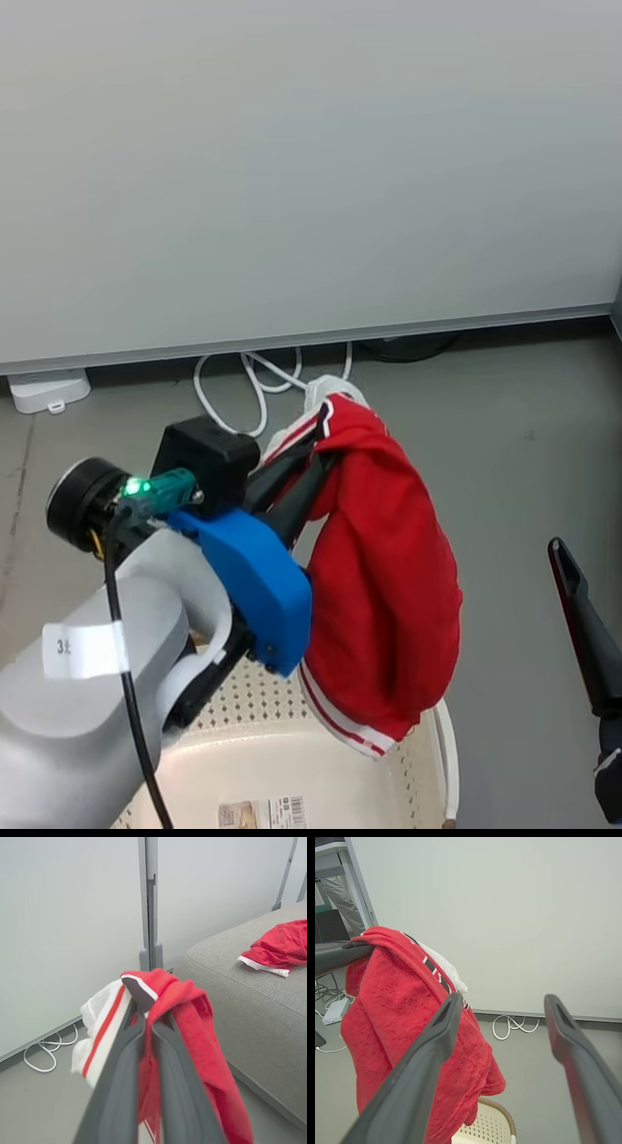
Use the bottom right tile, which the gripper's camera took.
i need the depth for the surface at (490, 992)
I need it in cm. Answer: 84.0 centimetres
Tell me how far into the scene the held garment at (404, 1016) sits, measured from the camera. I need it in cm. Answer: 17.3 centimetres
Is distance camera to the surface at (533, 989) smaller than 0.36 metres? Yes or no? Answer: no
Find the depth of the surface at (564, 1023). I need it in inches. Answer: 3.1 inches
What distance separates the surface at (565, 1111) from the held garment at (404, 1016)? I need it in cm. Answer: 57.2 centimetres
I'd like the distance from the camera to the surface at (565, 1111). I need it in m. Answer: 0.531 metres
